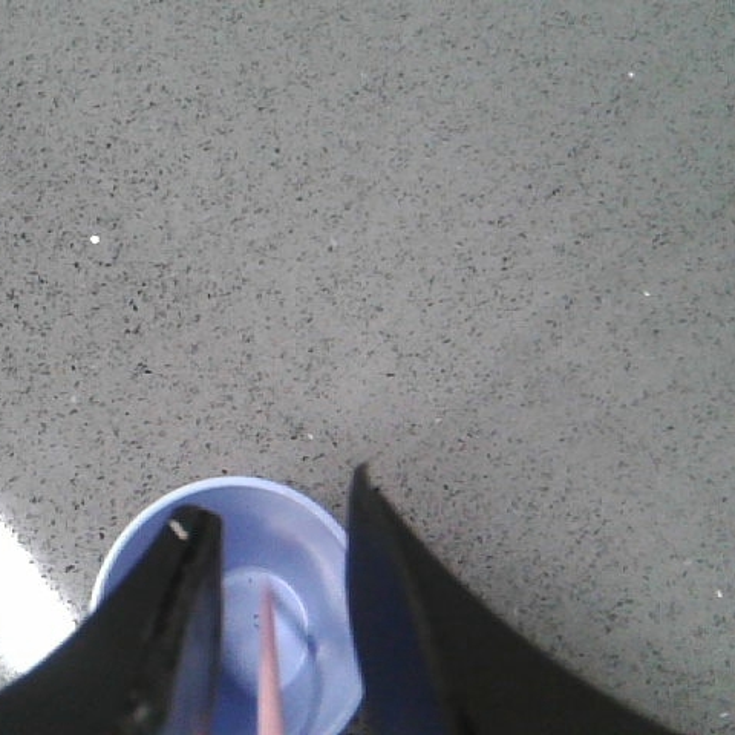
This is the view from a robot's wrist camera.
Image-frame vertical shift to point the gripper at the pale pink chopstick: down
depth of the pale pink chopstick: 21 centimetres
the blue cup approach depth from the jaw tips: 11 centimetres
